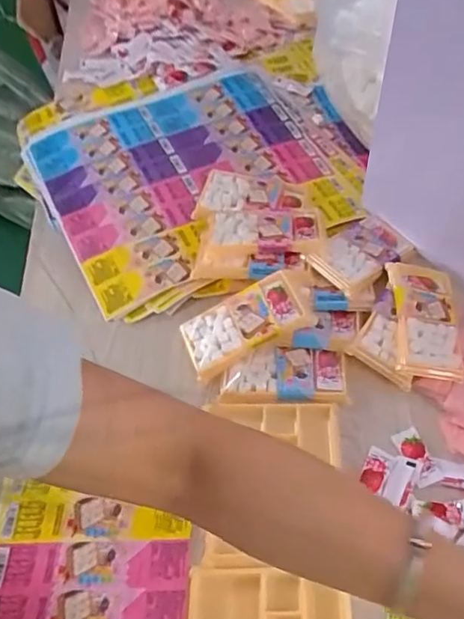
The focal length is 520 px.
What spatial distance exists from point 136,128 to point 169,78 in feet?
0.419

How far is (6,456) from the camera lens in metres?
0.246

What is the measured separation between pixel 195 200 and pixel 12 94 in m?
1.504

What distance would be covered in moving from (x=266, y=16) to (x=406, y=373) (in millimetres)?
749

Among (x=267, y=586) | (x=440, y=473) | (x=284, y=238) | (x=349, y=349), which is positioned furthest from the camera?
(x=284, y=238)

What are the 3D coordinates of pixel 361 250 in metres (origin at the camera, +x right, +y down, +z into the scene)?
(0.153, -0.067, 0.610)

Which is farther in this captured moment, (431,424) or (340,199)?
(340,199)

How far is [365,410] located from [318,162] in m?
0.378

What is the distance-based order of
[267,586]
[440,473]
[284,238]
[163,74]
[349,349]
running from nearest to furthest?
[267,586] → [440,473] → [349,349] → [284,238] → [163,74]

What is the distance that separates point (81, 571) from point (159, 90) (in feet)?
2.309

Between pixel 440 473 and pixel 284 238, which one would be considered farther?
pixel 284 238

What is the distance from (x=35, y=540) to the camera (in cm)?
46.1

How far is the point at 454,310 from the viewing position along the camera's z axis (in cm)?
56.0

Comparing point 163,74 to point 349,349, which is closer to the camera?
point 349,349

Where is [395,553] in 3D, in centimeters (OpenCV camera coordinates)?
(8.8, 13.1, 25.9)

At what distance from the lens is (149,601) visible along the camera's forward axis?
419 mm

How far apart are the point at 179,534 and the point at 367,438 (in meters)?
0.200

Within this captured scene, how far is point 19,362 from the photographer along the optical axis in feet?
0.833

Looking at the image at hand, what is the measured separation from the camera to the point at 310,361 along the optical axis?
0.542 metres

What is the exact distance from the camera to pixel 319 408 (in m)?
0.510

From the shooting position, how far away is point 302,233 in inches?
23.79

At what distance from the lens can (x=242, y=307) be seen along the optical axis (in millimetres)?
557

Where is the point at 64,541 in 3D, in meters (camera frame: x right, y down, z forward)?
(-0.147, 0.207, 0.458)
